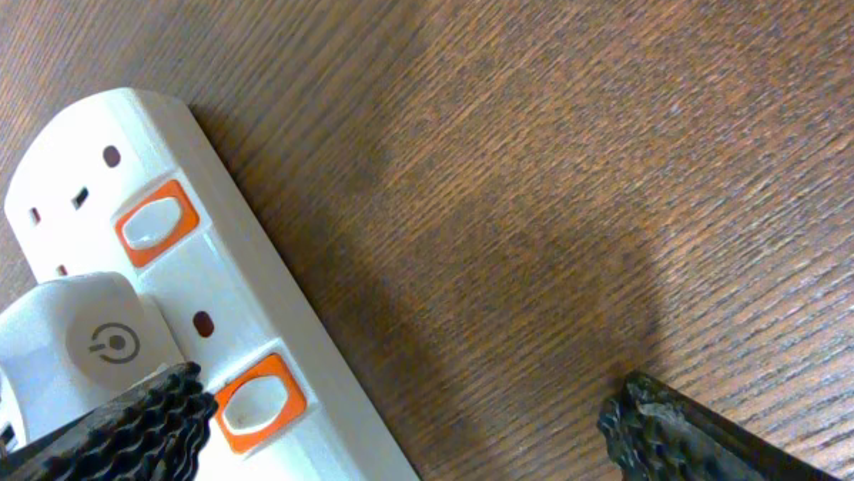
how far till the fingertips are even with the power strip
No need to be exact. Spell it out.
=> five centimetres
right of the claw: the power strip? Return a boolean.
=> false
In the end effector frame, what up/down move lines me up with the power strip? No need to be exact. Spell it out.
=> two centimetres up
